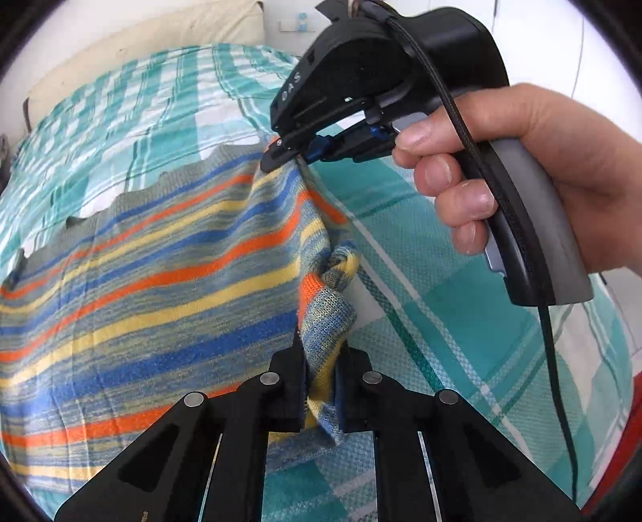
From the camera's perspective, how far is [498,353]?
11.9cm

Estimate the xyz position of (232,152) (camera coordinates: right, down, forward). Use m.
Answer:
(-0.086, -0.114, 0.220)

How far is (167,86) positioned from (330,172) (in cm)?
95.6

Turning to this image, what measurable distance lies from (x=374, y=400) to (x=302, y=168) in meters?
0.161

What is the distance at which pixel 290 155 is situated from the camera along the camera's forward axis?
0.552 ft

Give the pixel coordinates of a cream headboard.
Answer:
[141,35]

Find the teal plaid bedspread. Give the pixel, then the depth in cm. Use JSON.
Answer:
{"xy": [442, 322], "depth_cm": 13.5}

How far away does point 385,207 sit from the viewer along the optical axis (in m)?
0.190

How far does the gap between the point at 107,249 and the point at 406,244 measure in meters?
0.246

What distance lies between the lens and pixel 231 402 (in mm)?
70

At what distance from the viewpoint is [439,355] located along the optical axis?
0.123 metres

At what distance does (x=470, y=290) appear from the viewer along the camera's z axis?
147mm

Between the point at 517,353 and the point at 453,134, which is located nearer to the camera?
the point at 453,134

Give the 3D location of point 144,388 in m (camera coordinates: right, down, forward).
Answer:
(-0.095, 0.067, 0.099)

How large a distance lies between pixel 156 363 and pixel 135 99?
3.572ft

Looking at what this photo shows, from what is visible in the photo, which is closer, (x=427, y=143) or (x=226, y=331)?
(x=427, y=143)

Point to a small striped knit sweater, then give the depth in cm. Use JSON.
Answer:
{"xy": [160, 274], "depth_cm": 14.5}

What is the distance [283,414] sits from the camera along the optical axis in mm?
67

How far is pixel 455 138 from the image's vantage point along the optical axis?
0.078 meters

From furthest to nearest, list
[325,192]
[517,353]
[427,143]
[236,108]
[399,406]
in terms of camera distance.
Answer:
[236,108]
[325,192]
[517,353]
[427,143]
[399,406]
